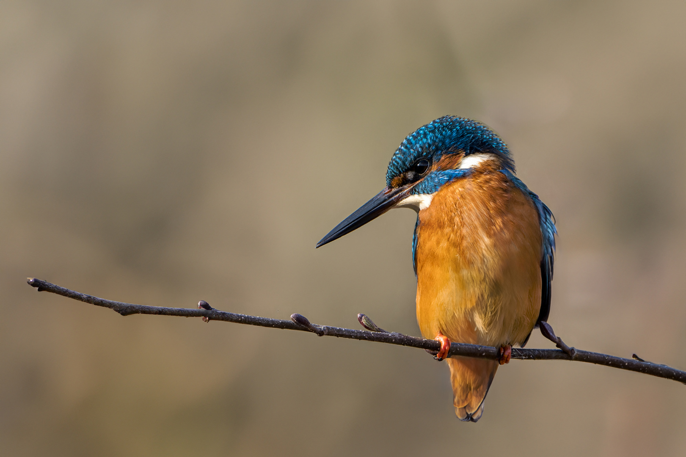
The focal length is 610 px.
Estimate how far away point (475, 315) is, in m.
0.242
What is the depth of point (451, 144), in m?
0.269
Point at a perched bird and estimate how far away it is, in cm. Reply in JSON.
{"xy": [469, 246], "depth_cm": 23.7}
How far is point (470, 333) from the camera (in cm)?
25.1
